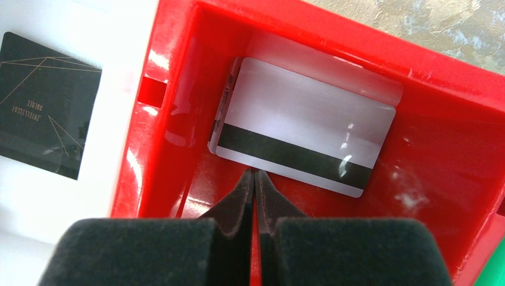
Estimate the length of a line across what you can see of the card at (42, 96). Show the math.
True size ~ 6.6 cm
Endpoints: (27, 163), (53, 50)
Size in pixels = sqrt((53 - 27)**2 + (163 - 50)**2) = 116 px
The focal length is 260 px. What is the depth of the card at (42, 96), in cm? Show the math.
Distance = focal length * true size / size in pixels = 260 * 6.6 / 116 = 14.8 cm
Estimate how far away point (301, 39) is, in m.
0.068
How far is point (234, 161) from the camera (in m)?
0.146
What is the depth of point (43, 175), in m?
0.150
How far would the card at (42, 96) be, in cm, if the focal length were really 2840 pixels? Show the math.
Distance = focal length * true size / size in pixels = 2840 * 6.6 / 116 = 161.6 cm
